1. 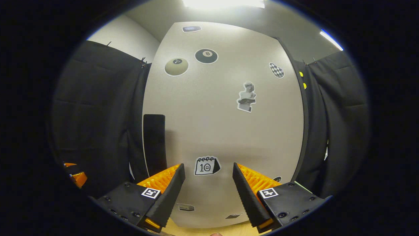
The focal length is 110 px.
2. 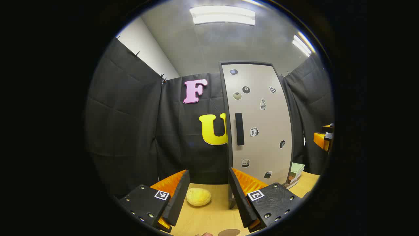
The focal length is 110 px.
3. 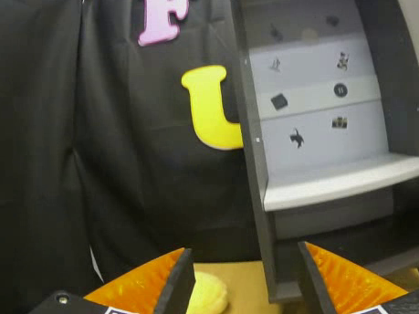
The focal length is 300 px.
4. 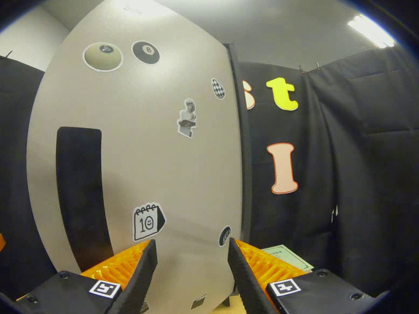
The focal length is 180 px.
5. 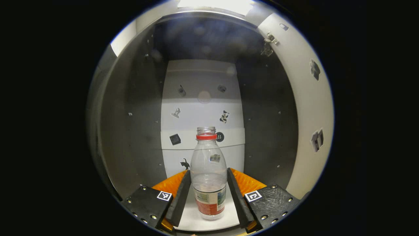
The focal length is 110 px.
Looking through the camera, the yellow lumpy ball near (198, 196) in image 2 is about forty-seven centimetres away.
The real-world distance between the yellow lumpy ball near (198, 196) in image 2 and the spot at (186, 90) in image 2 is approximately one hundred thirteen centimetres.
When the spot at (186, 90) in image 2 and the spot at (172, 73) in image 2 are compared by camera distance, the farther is the spot at (172, 73) in image 2.
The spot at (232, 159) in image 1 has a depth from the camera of fifteen centimetres.
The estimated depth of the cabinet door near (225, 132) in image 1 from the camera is sixteen centimetres.
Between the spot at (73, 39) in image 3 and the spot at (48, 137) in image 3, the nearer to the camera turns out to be the spot at (48, 137) in image 3.
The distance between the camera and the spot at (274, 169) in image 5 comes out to twenty centimetres.
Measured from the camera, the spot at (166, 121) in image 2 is one hundred four centimetres away.
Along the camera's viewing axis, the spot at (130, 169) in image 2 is sixty-three centimetres out.
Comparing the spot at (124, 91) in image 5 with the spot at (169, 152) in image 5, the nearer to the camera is the spot at (124, 91) in image 5.
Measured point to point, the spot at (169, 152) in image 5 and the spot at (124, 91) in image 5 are thirty centimetres apart.
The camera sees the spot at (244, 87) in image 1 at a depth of seventeen centimetres.
